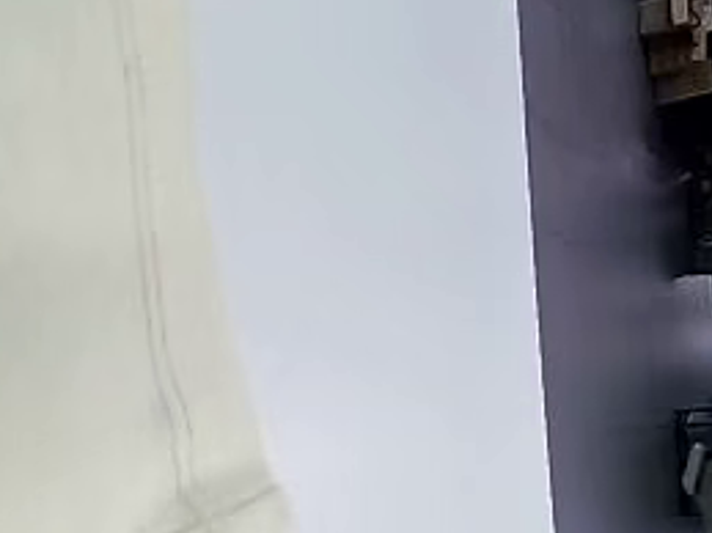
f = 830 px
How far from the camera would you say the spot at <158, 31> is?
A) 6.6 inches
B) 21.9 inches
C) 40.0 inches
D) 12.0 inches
A) 6.6 inches
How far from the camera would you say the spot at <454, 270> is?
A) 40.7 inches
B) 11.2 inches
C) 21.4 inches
B) 11.2 inches
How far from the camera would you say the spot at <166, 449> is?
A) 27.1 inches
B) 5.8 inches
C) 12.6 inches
B) 5.8 inches
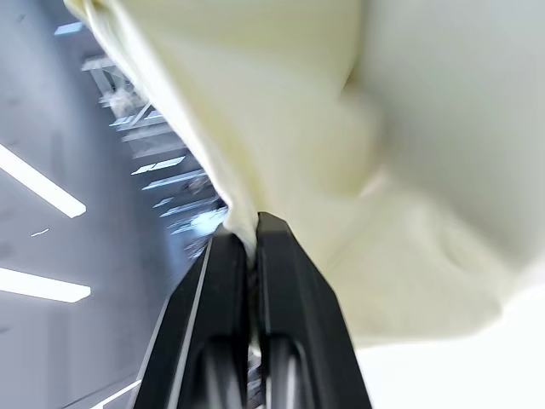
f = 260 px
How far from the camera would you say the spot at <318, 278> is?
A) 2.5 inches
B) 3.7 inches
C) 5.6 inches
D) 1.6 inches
A) 2.5 inches
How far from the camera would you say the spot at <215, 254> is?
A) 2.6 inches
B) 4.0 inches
A) 2.6 inches
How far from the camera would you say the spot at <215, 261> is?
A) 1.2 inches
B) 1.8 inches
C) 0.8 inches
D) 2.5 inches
D) 2.5 inches
